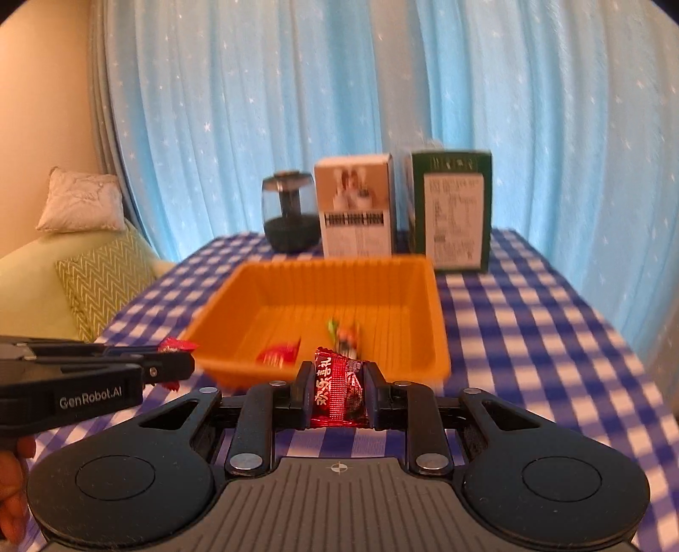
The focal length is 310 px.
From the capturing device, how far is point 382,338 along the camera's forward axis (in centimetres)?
38.5

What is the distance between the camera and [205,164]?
100.1 cm

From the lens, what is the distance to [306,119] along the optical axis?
2.591 feet

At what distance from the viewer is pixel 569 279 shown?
712mm

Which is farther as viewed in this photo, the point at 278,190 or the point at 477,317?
the point at 278,190

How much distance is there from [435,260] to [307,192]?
31.5 cm

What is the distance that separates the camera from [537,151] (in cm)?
62.5

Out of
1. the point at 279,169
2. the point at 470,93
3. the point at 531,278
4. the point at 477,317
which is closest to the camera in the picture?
the point at 477,317

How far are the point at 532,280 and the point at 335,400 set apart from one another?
47.4cm

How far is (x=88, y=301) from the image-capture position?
0.950m

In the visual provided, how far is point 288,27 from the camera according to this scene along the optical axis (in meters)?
0.662

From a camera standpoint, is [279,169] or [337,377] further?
[279,169]

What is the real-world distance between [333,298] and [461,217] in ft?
0.766

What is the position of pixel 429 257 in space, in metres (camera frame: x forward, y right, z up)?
(0.496, 0.146, 0.059)

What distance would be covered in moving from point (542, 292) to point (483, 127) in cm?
43.0

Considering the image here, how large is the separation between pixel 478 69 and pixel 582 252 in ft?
1.766

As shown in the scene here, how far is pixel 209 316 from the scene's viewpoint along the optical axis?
35.8 cm

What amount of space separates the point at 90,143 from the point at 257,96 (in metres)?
1.145

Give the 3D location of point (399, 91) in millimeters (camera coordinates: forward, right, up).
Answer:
(603, 138, 458)

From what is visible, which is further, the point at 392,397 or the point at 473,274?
the point at 473,274

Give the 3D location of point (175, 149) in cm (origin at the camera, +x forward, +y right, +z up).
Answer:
(106.8, -66.2, 58.6)

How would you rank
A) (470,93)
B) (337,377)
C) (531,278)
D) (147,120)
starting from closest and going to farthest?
(337,377), (531,278), (470,93), (147,120)

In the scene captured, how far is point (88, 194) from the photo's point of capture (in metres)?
1.045
